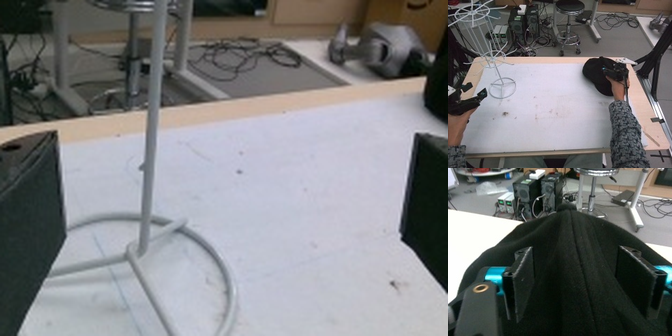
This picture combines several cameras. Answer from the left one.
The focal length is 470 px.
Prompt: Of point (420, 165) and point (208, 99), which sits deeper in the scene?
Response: point (208, 99)

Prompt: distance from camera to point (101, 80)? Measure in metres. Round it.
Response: about 2.19 meters

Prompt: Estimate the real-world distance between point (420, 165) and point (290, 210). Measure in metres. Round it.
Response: about 0.29 meters

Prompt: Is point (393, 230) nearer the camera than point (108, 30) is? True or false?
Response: true

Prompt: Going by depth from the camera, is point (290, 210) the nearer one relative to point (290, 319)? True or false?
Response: false

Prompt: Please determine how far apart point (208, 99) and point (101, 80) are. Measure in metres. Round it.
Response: about 0.56 meters

